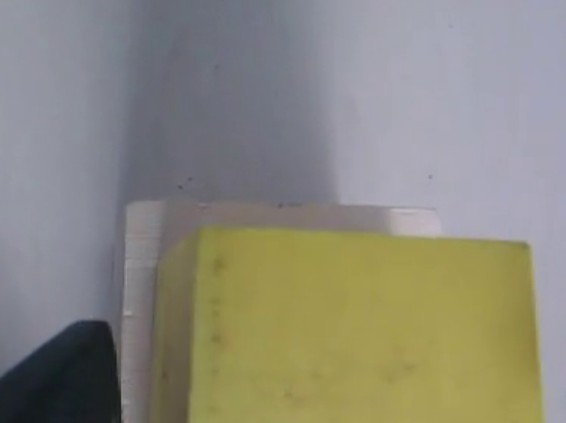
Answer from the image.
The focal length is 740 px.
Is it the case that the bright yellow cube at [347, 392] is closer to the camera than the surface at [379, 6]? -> yes
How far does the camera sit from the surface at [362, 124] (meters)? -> From the lens, the surface at [362, 124] is about 0.279 meters away.
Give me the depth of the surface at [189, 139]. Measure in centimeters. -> From where the picture was taken, the surface at [189, 139] is about 26.2 centimeters away.
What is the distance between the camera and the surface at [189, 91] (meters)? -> In this image, the depth of the surface at [189, 91] is roughly 0.265 meters.
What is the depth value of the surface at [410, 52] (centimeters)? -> The range from the camera to the surface at [410, 52] is 29.0 centimeters.
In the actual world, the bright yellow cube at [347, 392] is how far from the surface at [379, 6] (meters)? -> The bright yellow cube at [347, 392] and the surface at [379, 6] are 0.204 meters apart.
